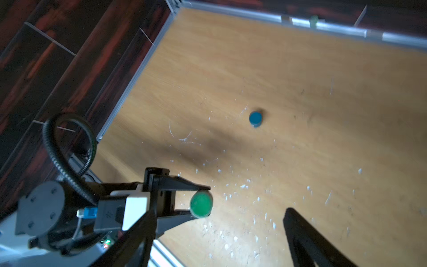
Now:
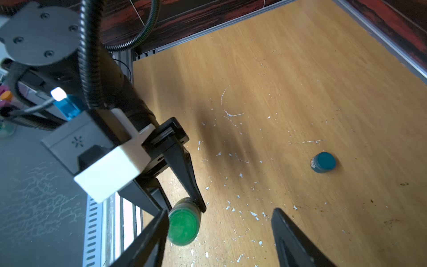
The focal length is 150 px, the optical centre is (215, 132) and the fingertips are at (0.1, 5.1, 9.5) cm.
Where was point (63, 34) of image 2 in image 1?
[51, 197]
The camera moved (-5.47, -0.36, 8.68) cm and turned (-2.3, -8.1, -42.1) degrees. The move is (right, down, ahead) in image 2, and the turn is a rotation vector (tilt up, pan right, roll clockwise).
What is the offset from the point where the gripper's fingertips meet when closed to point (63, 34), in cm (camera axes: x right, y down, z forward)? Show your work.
In image 1: (51, 197)
Lens distortion: small, but non-square pixels can throw off triangulation
Estimated depth ≈ 12.2 cm
Right of the camera ≈ -12.5 cm
Down from the camera ≈ -7.4 cm
Offset = (right, down, depth) − fingertips = (-12.5, -7.4, 12.2) − (0.1, 5.1, 9.5) = (-12.6, -12.5, 2.7) cm
Would the fingertips close on that exact spot? no
